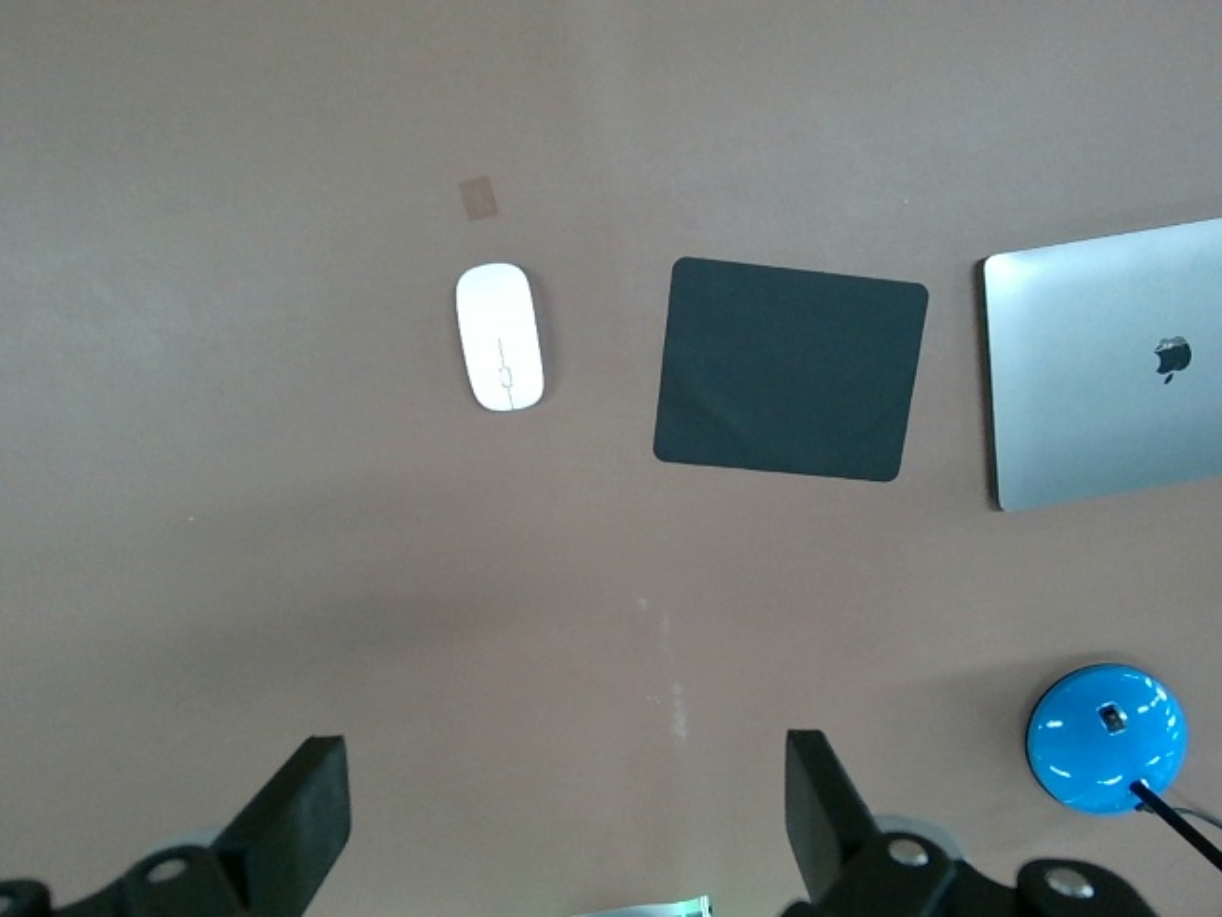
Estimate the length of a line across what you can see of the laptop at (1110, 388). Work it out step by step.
Physical size ~ 21.1 cm
Edges: (1101, 238), (1117, 492)
Size in the image = sqrt((1117 - 1101)**2 + (492 - 238)**2) = 255 px
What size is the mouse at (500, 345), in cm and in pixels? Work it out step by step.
Physical size ~ 11.2 cm
Edges: (489, 265), (509, 409)
Size in the image = sqrt((509 - 489)**2 + (409 - 265)**2) = 145 px
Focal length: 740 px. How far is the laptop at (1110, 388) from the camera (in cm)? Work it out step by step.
Distance = focal length * physical size / size in the image = 740 * 21.1 / 255 = 61.2 cm
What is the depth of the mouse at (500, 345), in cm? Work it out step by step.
Distance = focal length * physical size / size in the image = 740 * 11.2 / 145 = 57.2 cm
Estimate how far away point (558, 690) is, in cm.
64.3
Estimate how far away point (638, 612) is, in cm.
63.2
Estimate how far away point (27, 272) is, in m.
0.560
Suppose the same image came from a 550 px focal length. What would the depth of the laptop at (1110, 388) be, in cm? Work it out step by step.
Distance = focal length * physical size / size in the image = 550 * 21.1 / 255 = 45.5 cm
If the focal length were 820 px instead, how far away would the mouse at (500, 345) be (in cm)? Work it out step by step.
Distance = focal length * physical size / size in the image = 820 * 11.2 / 145 = 63.3 cm
